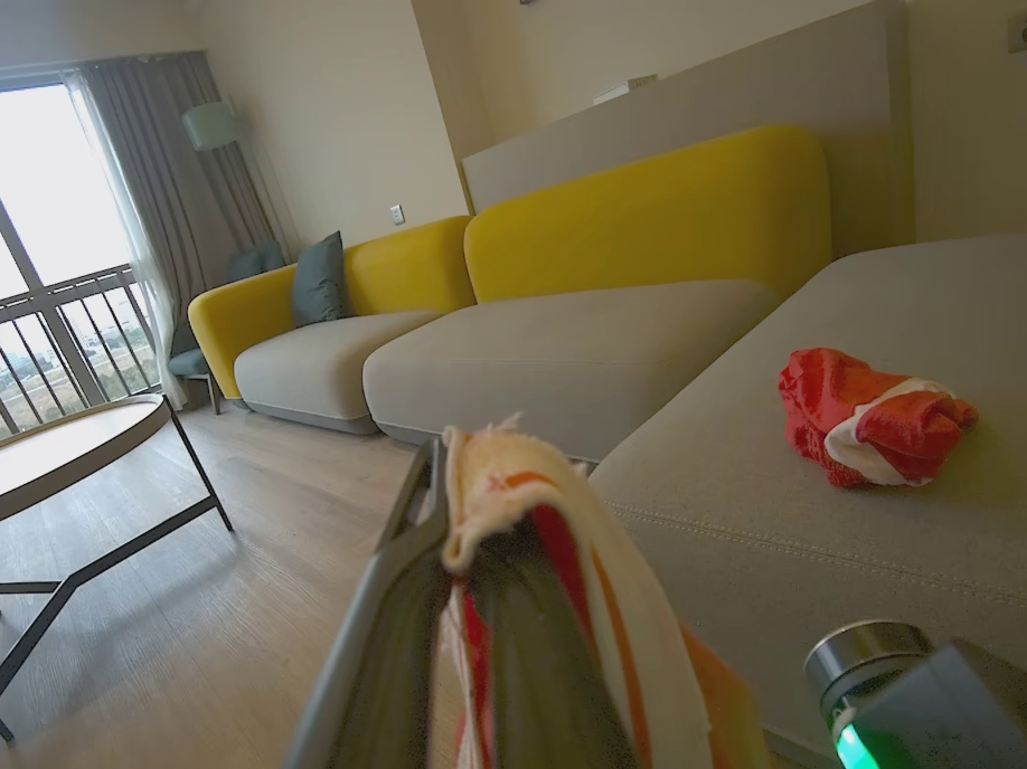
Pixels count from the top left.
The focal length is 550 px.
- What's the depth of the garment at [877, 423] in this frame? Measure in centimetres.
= 40.6
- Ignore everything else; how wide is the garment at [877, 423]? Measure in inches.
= 6.0
